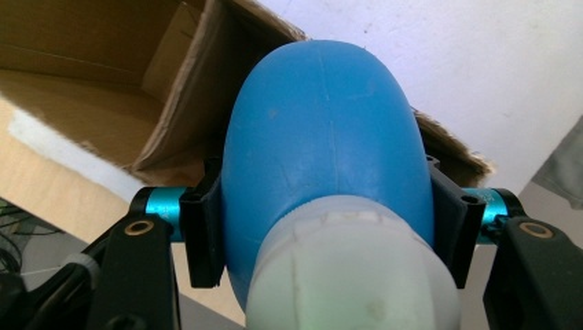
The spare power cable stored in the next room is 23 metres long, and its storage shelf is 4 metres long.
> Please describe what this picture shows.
Two black gripper jaws with turquoise fittings are positioned on either side of a blue bottle with a whitish cap, with an open cardboard box on a light surface behind it.
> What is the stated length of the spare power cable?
The spare power cable is stated to be 23 metres long.
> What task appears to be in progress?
The gripper appears to be grasping a bottle in order to move it.
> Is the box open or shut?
The box is open.
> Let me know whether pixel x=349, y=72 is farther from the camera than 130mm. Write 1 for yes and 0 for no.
0
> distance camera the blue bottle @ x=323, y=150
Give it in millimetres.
about 78mm
